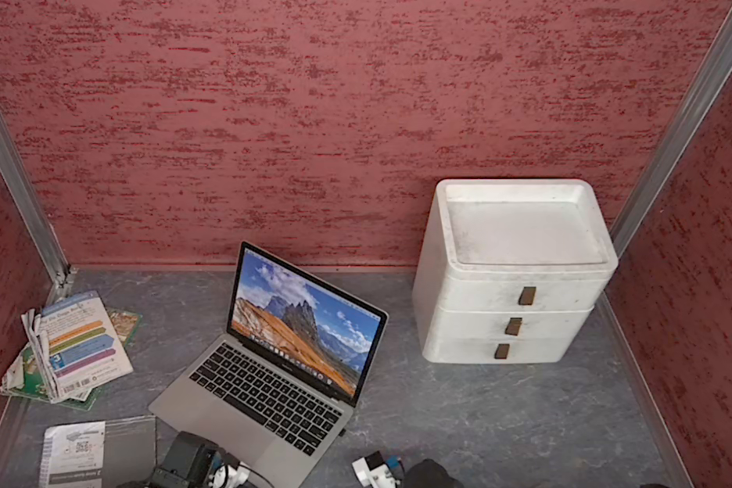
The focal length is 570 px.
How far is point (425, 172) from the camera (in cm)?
108.5
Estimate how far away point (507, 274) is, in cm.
89.8
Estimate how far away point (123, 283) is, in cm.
120.6
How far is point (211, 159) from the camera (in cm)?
105.9
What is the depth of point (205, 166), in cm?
106.9
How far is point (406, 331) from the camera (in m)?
1.12
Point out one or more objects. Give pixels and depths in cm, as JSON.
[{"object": "white printed paper sheet", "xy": [71, 479], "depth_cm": 91.6}, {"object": "silver laptop with black keys", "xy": [298, 353], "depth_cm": 102.3}, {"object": "white three-drawer storage unit", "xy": [504, 271], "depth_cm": 89.6}, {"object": "colourful folded leaflets", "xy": [73, 346], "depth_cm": 108.2}, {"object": "grey setup guide booklet", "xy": [129, 445], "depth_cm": 95.6}]
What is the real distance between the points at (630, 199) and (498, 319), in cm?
41.0
